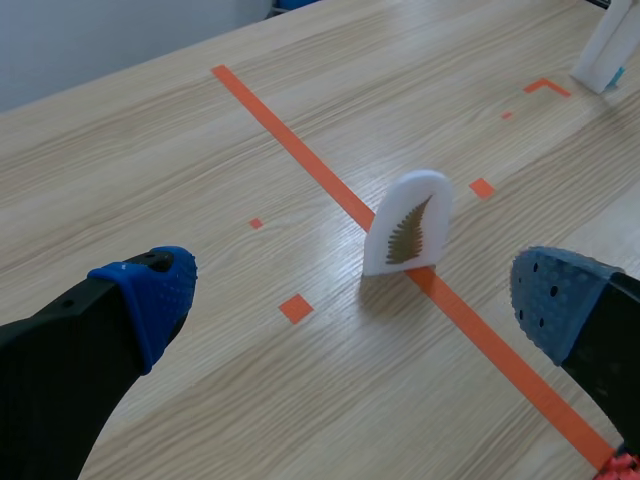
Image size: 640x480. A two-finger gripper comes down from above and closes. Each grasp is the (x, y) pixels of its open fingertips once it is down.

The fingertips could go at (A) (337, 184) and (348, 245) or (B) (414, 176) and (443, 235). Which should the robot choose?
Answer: B

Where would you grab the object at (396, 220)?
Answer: [[381, 180], [476, 221]]

